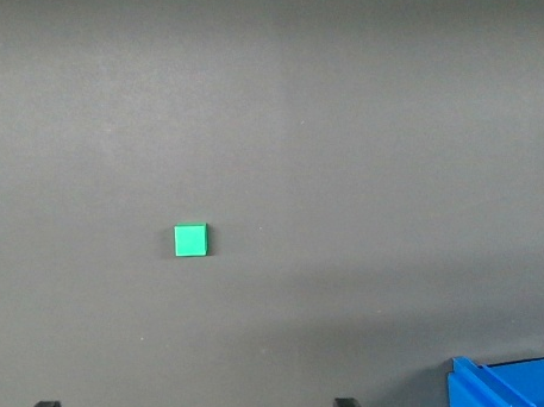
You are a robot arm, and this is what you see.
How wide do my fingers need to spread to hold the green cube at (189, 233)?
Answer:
Roughly 3.8 cm.
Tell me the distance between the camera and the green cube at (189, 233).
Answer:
Roughly 56.4 cm.
